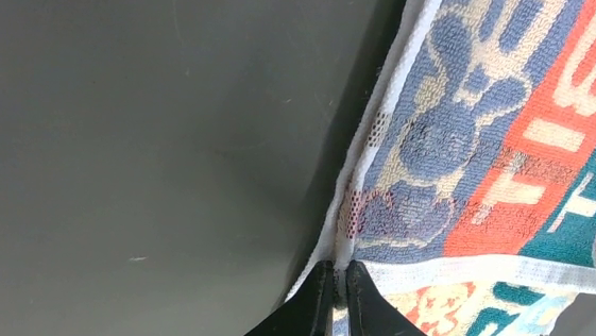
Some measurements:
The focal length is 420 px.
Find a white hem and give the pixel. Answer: (342, 249)
